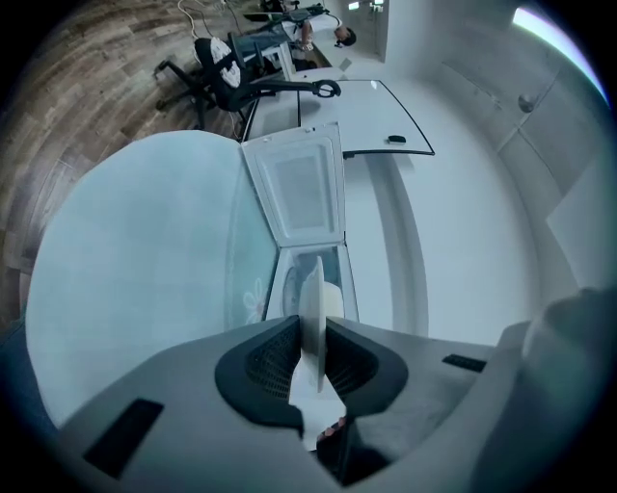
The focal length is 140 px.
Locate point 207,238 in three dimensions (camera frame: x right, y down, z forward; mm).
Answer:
(-177, -14, 225)

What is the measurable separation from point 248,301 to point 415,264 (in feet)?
3.127

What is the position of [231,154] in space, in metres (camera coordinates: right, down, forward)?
(-0.185, -0.220, 0.291)

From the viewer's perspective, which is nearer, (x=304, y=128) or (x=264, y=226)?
(x=304, y=128)

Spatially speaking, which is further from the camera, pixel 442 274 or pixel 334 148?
pixel 442 274

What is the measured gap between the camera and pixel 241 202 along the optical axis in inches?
13.21

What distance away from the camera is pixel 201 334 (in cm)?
17.6

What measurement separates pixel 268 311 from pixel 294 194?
0.339m

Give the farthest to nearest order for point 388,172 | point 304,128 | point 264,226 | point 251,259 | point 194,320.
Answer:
point 388,172 → point 264,226 → point 251,259 → point 304,128 → point 194,320

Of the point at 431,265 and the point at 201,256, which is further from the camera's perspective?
the point at 431,265

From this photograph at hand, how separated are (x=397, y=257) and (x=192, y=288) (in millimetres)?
1049

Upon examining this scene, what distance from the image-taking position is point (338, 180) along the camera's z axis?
0.363 metres

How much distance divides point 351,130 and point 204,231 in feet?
3.468

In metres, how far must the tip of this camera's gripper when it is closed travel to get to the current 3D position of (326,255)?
0.438

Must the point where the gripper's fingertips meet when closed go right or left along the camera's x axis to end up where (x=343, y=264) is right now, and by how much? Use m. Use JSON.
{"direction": "right", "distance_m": 0.100}

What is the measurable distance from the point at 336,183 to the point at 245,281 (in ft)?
1.122

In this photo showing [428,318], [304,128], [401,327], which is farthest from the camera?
[401,327]

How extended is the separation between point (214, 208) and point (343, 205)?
32.8 cm

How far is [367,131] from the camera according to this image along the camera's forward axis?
783 mm

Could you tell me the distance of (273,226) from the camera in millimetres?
472

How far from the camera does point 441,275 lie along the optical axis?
68.1 centimetres

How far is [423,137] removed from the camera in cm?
72.1

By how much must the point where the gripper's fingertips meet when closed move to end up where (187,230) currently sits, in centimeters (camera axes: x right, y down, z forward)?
(-19.3, -7.7, 7.4)

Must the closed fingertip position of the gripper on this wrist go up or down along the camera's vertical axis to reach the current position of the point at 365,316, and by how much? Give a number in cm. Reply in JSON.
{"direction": "down", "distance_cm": 39.6}

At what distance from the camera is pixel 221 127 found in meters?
1.178

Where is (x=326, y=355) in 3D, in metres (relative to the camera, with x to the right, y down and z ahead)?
(0.012, 0.078, 0.089)

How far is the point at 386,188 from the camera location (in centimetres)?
99.9
